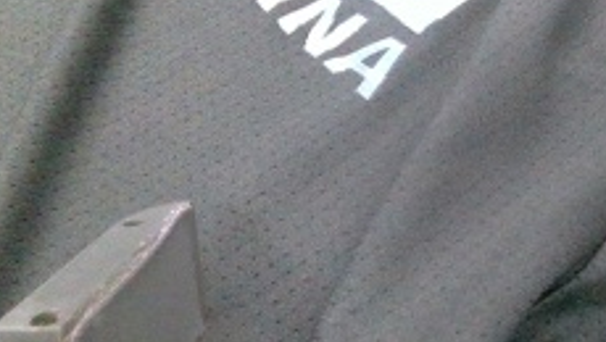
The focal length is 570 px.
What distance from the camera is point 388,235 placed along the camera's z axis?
10.9 centimetres

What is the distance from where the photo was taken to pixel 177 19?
0.181 m

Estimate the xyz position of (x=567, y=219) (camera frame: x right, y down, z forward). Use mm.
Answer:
(52, 10, 107)

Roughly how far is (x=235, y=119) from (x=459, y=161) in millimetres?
61

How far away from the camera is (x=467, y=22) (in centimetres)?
16.2

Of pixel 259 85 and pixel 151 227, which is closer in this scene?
pixel 151 227

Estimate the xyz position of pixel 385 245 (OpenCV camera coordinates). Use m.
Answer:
(0.016, 0.014, 0.108)

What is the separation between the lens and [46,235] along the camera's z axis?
13.7cm

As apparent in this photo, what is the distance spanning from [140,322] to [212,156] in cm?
6.7

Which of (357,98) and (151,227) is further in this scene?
(357,98)

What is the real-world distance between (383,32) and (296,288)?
0.283ft

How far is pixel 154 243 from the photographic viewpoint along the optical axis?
8.6 centimetres

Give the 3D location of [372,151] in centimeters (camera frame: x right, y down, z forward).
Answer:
(1.7, -0.5, 13.8)

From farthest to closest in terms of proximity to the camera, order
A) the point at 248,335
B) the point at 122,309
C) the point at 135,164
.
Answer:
the point at 135,164 → the point at 248,335 → the point at 122,309

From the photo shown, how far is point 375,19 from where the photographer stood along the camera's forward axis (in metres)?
0.170

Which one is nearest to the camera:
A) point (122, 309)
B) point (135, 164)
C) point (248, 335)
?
point (122, 309)

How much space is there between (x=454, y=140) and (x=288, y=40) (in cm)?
6.8

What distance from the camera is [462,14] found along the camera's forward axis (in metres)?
0.164

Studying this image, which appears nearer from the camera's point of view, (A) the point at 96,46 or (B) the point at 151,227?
(B) the point at 151,227

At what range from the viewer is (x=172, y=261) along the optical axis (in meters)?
0.091

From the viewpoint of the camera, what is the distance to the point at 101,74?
0.172 metres

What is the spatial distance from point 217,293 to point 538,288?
0.062 m
